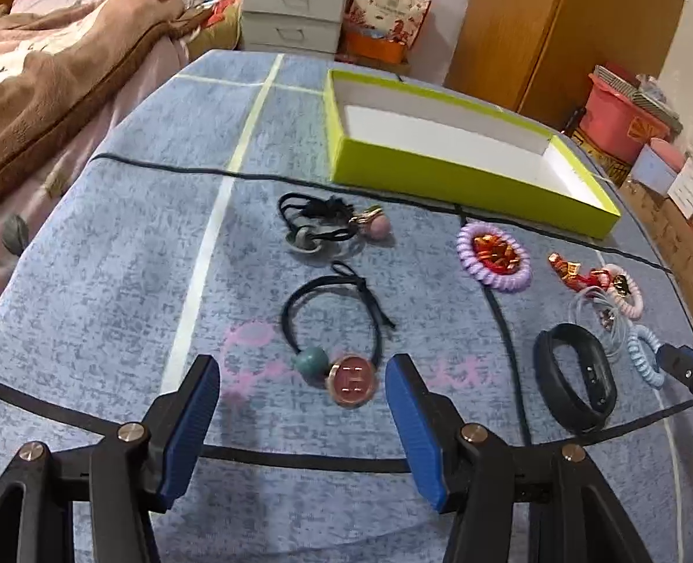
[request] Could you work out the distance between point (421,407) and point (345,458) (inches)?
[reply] approx 1.8 inches
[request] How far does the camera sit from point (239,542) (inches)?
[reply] Roughly 3.5 inches.
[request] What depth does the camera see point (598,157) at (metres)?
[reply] Somewhere near 0.897 metres.
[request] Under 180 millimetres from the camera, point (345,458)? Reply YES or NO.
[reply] YES
